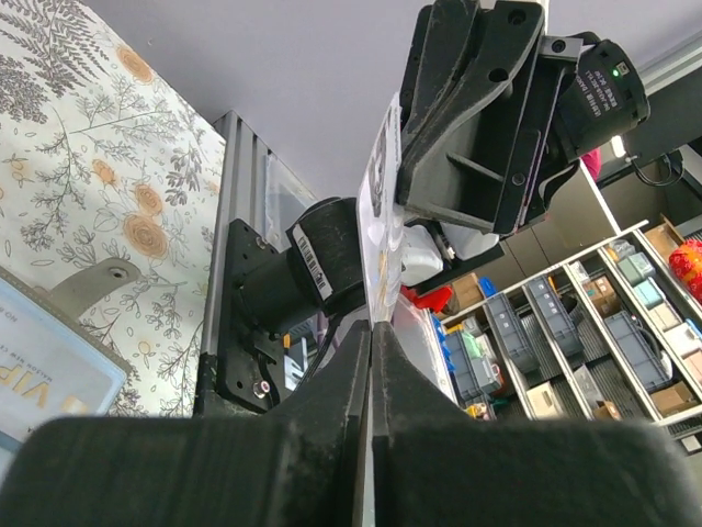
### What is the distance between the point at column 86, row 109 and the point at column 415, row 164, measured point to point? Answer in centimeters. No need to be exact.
Just about 34 cm.

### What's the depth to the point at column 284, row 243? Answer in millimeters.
Maybe 570 mm.

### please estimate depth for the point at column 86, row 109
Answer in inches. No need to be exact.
Its depth is about 15 in.

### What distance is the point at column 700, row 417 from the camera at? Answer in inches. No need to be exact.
The camera is 116 in from the point at column 700, row 417.

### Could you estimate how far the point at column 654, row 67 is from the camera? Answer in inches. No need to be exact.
Looks like 24 in.

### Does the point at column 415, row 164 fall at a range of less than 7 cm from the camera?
No.

